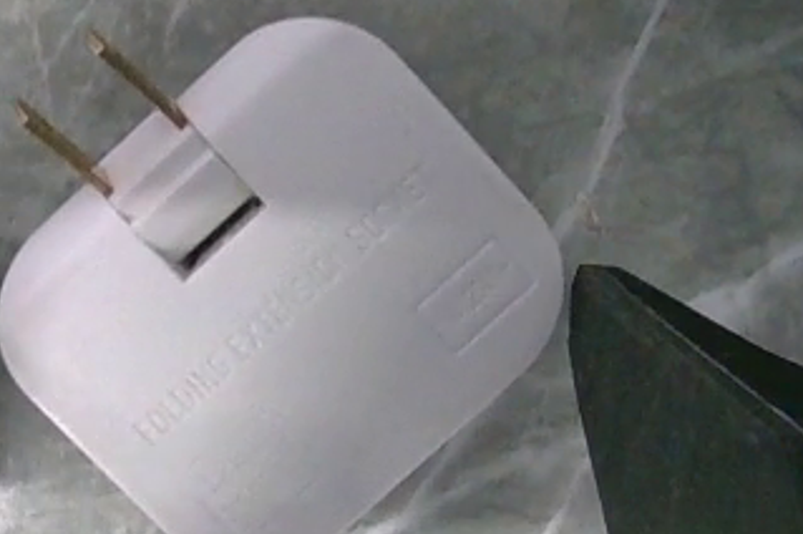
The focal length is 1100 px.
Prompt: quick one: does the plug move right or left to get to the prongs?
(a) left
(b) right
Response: a

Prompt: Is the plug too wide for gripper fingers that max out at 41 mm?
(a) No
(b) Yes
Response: b

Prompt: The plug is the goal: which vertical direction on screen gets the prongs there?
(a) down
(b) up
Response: a

